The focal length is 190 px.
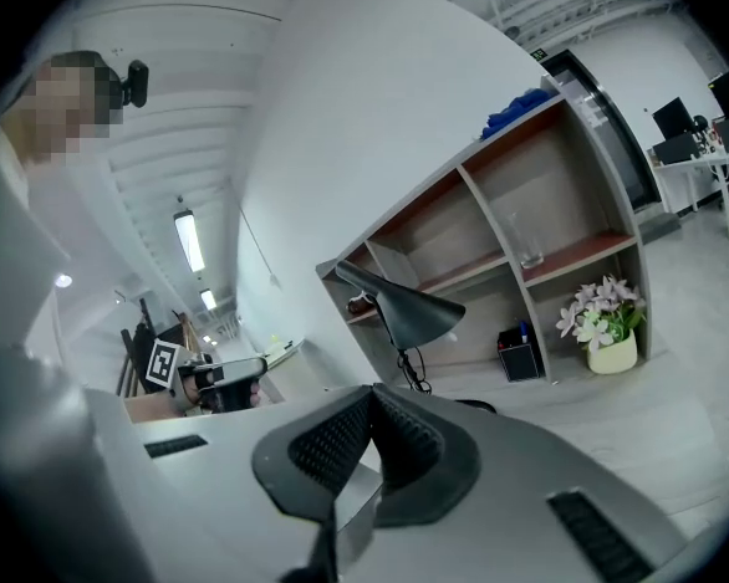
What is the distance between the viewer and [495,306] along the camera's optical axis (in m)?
0.49

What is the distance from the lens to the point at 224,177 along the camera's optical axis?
1.75 m

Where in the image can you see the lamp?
[403, 308]

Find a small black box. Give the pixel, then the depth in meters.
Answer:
(520, 353), 0.369 meters

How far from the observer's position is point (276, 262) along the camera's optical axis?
1.49 metres

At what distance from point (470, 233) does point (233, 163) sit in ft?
7.85

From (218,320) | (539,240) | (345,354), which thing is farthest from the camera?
(218,320)

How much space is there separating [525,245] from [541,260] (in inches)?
2.22

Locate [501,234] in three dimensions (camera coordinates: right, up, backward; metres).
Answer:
(0.274, 0.118, -0.315)

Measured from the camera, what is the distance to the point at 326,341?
1405mm

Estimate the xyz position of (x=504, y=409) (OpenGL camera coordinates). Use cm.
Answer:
(34.2, -29.2, -34.5)

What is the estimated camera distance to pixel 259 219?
1.47 metres

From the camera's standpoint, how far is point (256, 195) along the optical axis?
137.6 centimetres

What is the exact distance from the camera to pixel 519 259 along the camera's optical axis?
384mm

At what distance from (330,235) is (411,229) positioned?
1.481ft

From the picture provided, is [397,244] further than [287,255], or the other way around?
[287,255]

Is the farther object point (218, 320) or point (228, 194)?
point (218, 320)

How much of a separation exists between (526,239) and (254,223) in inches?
76.16

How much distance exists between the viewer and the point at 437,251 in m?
0.56
